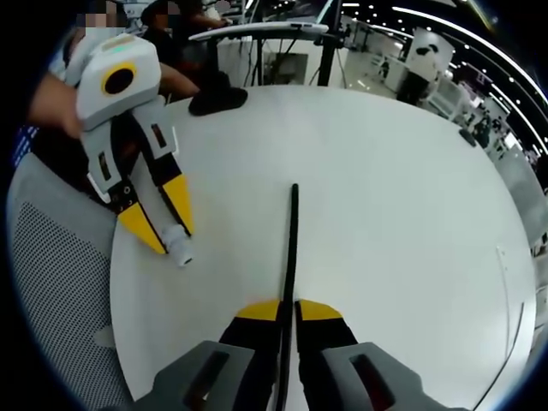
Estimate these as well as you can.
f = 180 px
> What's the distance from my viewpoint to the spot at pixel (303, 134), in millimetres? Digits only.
223
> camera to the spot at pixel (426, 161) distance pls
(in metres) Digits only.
0.228
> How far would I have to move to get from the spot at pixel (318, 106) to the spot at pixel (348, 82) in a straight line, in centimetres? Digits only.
313.8
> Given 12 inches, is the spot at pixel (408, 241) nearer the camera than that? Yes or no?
yes
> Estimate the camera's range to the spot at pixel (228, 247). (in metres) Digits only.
0.140
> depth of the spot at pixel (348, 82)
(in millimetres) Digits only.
2374
